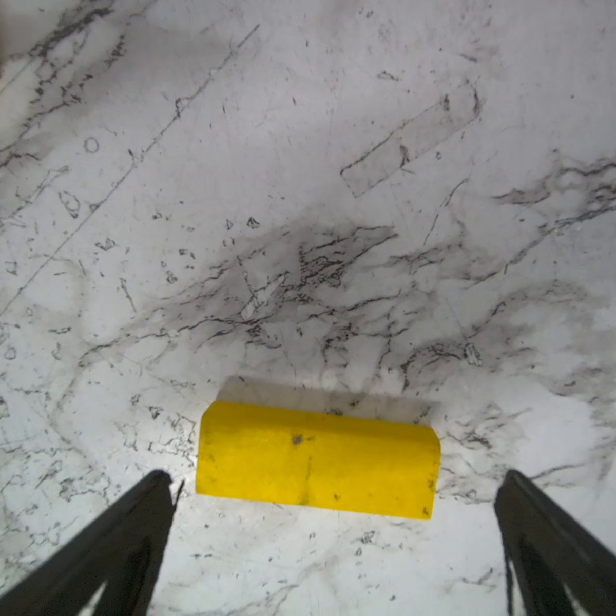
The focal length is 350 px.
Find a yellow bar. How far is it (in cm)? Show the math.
Position in the image: (283, 456)
Edges: (199, 446), (437, 475)
Apparent span = sqrt((437 - 199)^2 + (475 - 446)^2) = 240 px
Real span ≈ 9.0 cm
Depth = focal length * real span / apparent span = 350 * 9.0 / 240 = 13.1 cm
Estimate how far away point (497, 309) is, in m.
0.140
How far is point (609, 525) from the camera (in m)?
0.151
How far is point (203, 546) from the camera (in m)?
0.149
